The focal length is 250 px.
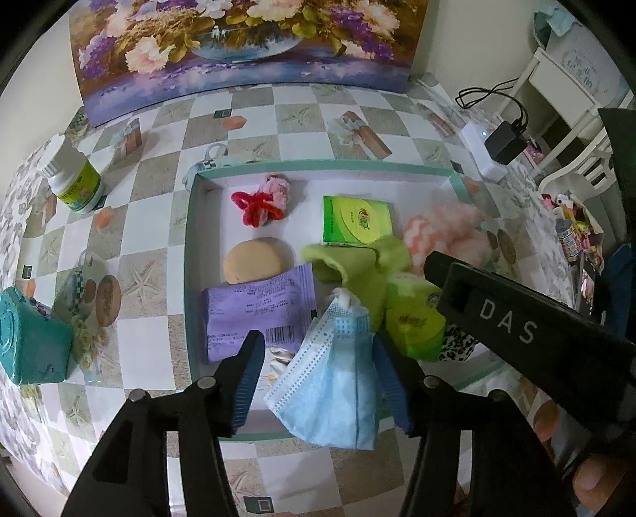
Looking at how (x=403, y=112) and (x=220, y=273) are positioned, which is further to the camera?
(x=403, y=112)

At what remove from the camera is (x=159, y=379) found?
16.9 cm

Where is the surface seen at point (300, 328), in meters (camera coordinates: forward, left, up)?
(0.153, 0.011, -0.035)

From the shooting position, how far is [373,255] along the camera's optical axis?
202mm

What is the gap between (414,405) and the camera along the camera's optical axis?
6.9 centimetres

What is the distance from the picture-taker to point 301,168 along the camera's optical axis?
0.742 ft

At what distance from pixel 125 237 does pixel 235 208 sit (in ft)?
0.43

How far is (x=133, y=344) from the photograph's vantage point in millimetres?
173

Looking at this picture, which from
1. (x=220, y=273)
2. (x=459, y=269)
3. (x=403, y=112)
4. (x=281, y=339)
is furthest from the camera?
(x=403, y=112)

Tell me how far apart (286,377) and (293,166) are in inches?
7.40

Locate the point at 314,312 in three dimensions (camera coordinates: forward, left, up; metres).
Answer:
(0.158, 0.002, -0.025)

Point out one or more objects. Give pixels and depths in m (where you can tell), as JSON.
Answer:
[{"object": "teal-rimmed white tray", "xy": [190, 254], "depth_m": 0.187}, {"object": "red-pink toy", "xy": [262, 198], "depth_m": 0.207}, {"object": "flower painting", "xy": [238, 47]}, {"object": "teal box", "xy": [28, 338]}, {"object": "tan puff", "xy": [254, 264], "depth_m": 0.194}, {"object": "blue face mask", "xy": [338, 381], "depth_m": 0.127}]

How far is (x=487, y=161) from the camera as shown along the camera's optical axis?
29.3cm

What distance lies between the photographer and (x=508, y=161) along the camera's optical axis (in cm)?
27.5

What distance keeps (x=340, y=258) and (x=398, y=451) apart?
185 mm

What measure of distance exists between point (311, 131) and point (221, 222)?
16.5 centimetres

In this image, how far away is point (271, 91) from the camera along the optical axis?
0.963 feet

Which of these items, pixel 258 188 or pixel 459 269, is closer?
pixel 459 269
